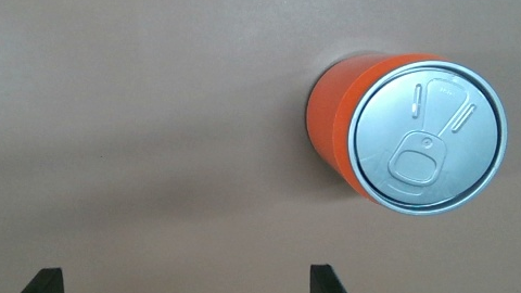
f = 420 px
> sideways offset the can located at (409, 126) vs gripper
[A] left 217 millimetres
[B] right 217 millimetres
B
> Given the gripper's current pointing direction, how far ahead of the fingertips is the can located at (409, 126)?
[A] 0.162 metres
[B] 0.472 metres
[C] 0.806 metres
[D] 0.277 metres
D
